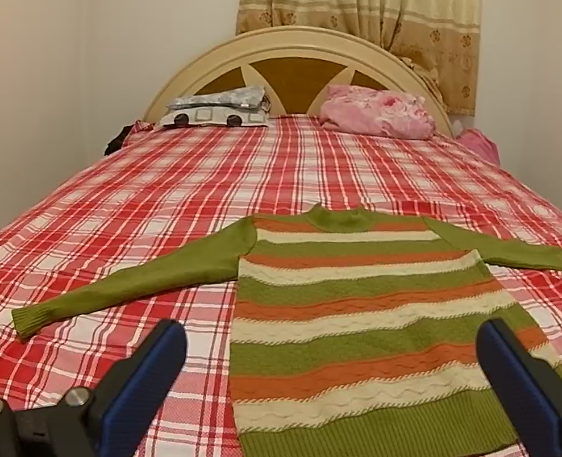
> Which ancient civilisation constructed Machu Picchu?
The Inca civilisation
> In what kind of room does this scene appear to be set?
A bedroom
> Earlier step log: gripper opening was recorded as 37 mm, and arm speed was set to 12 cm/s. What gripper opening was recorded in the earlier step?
37 mm
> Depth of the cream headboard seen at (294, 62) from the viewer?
1.66 metres
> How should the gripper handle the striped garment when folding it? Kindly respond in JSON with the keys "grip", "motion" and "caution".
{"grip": "gentle pinch on the fabric edge", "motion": "slow and smooth", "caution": "avoid snagging or stretching the knit"}
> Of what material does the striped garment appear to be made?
Knitted yarn
